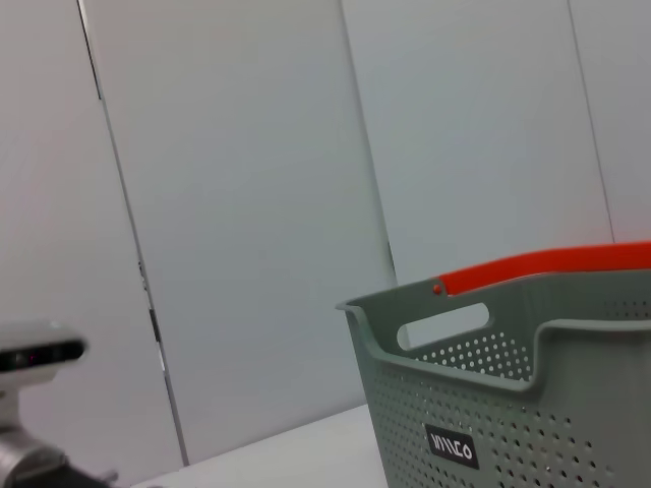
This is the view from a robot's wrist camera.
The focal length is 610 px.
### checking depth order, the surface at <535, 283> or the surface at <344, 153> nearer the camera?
surface at <535, 283>

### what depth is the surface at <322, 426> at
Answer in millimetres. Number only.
848

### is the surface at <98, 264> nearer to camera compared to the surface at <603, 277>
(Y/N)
N

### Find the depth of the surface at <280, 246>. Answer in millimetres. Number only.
885

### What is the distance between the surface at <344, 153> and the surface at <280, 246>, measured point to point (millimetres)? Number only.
175

